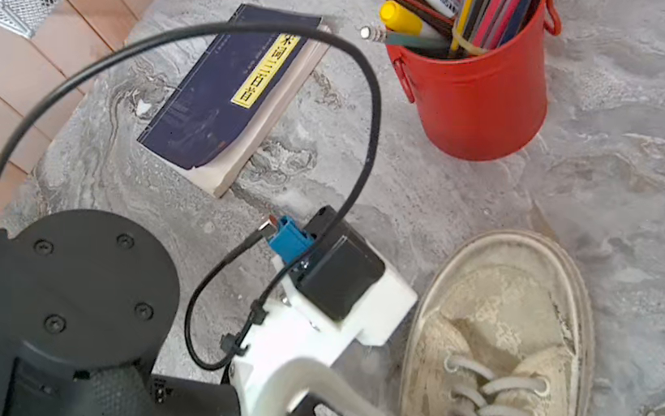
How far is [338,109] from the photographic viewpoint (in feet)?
1.605

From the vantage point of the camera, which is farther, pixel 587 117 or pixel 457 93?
pixel 587 117

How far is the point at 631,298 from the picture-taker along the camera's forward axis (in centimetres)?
36.0

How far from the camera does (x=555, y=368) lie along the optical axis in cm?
31.1

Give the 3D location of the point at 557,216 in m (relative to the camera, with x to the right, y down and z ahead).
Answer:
(0.148, 0.003, 0.392)

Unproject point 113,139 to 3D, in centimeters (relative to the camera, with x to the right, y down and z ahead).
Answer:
(-24.5, -7.1, 57.2)

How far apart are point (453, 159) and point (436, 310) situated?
13.2 centimetres

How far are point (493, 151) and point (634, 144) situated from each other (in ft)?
0.293

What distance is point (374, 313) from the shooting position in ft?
0.811

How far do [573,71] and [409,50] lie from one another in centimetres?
14.3

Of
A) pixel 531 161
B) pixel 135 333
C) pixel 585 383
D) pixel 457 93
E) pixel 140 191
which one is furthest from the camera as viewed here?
pixel 140 191

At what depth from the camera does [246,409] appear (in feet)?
0.766

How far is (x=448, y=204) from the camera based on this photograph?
420 millimetres

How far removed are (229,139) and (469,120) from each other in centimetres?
21.5

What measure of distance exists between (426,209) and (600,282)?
4.64 inches

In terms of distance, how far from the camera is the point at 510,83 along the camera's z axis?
353 millimetres

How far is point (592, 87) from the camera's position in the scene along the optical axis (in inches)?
16.60

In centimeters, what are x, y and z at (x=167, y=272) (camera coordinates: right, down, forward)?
(-5.4, 1.8, 17.2)

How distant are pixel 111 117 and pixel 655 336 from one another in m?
0.525

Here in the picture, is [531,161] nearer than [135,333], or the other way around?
[135,333]

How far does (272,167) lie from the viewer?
0.486 meters

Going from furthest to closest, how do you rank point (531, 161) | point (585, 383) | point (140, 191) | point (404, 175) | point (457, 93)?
point (140, 191) > point (404, 175) > point (531, 161) > point (457, 93) > point (585, 383)

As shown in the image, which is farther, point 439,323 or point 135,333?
point 439,323
